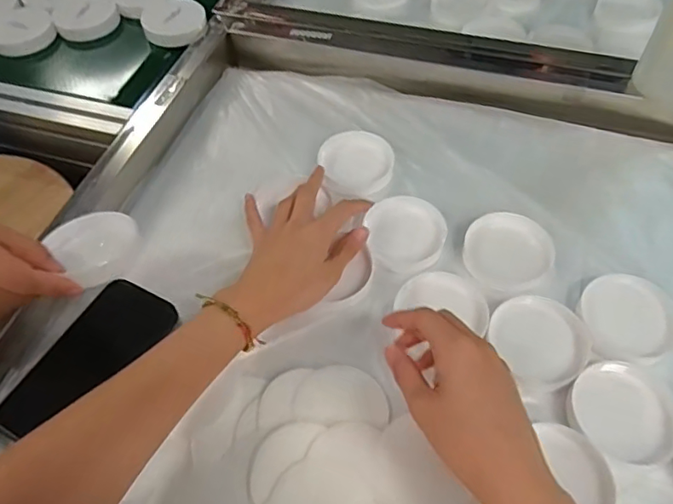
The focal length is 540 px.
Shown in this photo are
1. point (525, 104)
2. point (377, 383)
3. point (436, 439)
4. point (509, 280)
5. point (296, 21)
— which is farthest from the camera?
point (296, 21)

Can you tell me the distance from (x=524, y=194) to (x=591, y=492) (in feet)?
0.917

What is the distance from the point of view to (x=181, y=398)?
14.20 inches

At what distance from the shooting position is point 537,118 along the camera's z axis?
1.944 ft

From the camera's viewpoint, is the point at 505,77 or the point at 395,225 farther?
the point at 505,77

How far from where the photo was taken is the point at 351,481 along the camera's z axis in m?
0.380

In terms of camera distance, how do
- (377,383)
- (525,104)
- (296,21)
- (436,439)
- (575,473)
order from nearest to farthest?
1. (436,439)
2. (575,473)
3. (377,383)
4. (525,104)
5. (296,21)

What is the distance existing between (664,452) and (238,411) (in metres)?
0.314

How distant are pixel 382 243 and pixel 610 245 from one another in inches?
8.32

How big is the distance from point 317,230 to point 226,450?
192 mm

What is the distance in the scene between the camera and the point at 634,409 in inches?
16.23

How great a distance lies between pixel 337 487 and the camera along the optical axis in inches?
14.82

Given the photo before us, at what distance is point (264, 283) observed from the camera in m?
0.435

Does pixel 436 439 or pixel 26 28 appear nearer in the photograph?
pixel 436 439

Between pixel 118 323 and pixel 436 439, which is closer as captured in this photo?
pixel 436 439

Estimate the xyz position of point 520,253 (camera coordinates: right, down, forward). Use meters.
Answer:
(0.166, 0.001, 0.487)

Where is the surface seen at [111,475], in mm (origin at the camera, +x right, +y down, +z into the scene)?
(-132, 131, 316)

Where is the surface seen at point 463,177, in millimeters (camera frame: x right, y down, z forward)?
(130, -77, 555)

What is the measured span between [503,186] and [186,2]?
0.457m

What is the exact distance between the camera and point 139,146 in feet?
1.816

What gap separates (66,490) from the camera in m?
0.287

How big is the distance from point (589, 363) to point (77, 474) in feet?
1.191

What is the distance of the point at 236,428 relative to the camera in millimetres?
405
